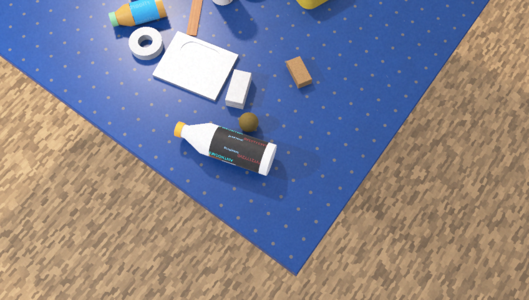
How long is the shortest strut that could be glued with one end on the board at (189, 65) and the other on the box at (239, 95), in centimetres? 1.2
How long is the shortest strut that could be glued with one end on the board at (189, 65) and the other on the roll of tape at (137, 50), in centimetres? 1.2
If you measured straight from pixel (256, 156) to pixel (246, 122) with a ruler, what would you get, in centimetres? 8.5
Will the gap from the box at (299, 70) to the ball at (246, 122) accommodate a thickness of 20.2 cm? No
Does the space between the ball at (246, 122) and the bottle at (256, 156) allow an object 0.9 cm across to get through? Yes
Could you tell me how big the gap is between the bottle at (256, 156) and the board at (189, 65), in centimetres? 6.7
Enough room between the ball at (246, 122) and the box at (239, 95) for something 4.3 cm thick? No
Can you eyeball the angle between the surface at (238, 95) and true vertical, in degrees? 90
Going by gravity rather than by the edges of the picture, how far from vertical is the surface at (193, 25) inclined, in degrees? 90
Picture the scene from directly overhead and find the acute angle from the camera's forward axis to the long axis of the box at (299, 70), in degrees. 24
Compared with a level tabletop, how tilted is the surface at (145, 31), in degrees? 1
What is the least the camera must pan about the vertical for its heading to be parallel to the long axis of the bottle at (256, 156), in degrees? 71
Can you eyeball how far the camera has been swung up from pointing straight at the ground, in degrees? 21
